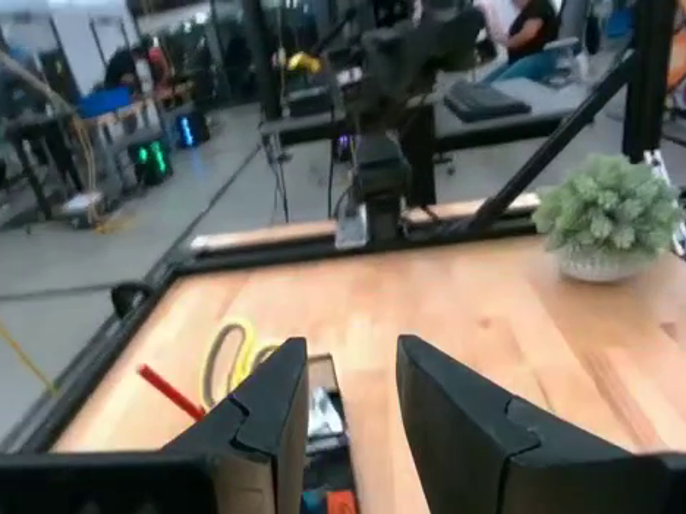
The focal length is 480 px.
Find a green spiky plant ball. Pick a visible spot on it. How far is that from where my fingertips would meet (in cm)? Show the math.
Where the fingertips would meet: pixel (351, 351), depth ≈ 11.0 cm
Green spiky plant ball: pixel (611, 214), depth ≈ 50.5 cm
Ahead = object depth - fingertip depth = 50.5 - 11.0 = 39.5 cm
Right of the fingertips ≈ 31.7 cm
Down from the fingertips ≈ -7.7 cm
Straight-line distance = √(ahead² + right² + down²) = √(39.5² + 31.7² + (-7.7)²) = 51.2 cm
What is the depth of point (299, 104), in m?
1.202
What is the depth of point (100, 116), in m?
4.238
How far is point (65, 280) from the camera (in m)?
3.057
